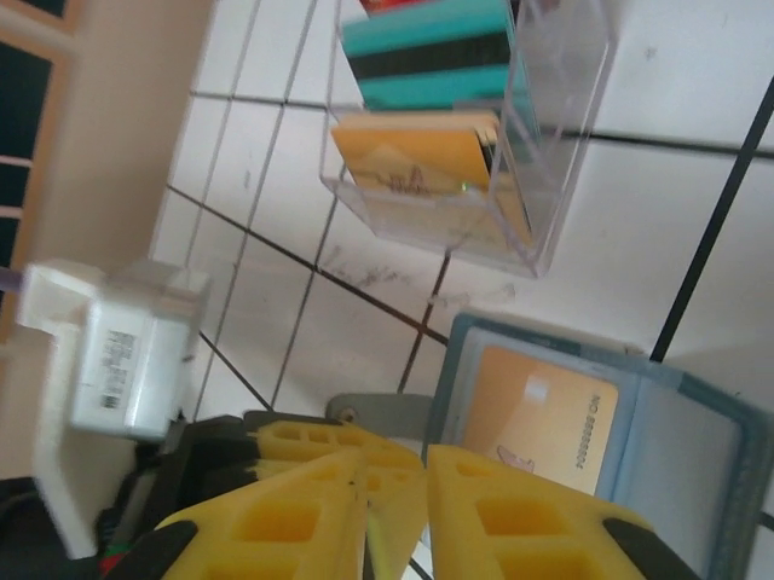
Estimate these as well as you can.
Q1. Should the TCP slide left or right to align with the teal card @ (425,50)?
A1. right

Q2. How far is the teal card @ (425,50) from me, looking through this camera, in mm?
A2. roughly 177mm

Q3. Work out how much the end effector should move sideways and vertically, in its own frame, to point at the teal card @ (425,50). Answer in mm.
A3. 12mm to the right / 75mm up

